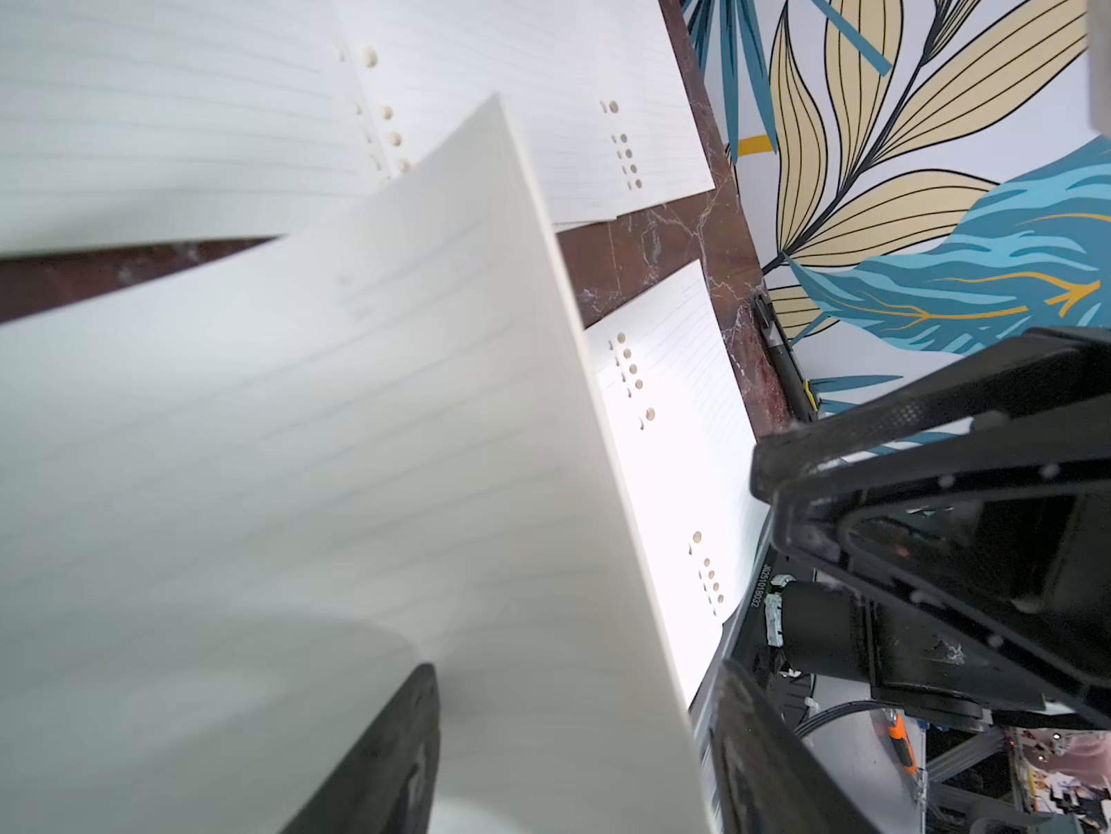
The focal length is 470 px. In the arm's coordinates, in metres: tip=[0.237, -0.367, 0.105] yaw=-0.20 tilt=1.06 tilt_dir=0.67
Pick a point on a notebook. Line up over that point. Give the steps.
Notebook: at (106, 123)
Going straight down, the gripper lands at: (376, 634)
Gap right in the picture: about -0.085 m
Gap up in the picture: about 0.124 m
Picture right, in the arm's axes = (cos(yaw), sin(yaw)) = (cos(-0.20), sin(-0.20)) = (0.980, -0.199)
Picture up, in the arm's axes = (-sin(yaw), cos(yaw)) = (0.199, 0.980)
Move = gap right * picture right + gap up * picture up = -0.085 * (0.980, -0.199) + 0.124 * (0.199, 0.980) = (-0.059, 0.138) m
Target = tip + move = (0.237, -0.367) + (-0.059, 0.138) = (0.178, -0.229) m
Distance to move = sqrt((-0.059)^2 + 0.138^2) = 0.150 m
Lined up before moving (within 0.02 m)? 0.150 >= 0.02, so no
